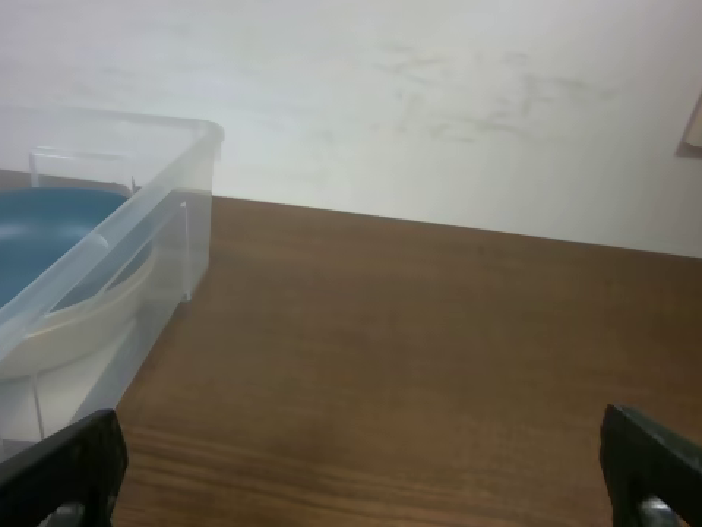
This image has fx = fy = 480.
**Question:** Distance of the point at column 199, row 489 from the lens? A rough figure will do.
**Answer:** 27cm

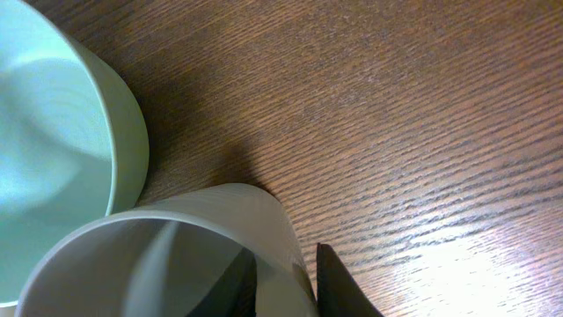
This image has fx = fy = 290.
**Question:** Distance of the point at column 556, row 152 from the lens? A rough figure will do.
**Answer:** 13cm

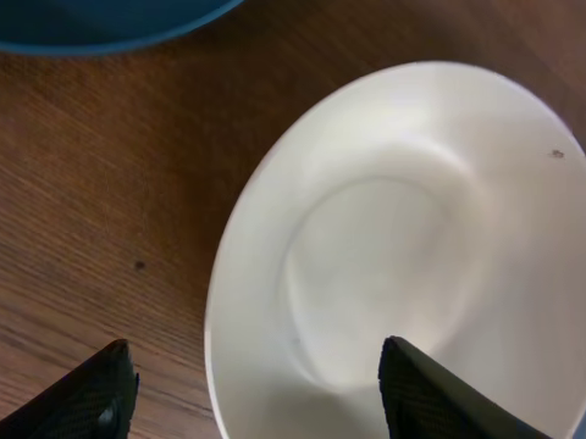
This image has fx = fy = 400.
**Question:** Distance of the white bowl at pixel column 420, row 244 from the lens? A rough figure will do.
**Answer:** 22cm

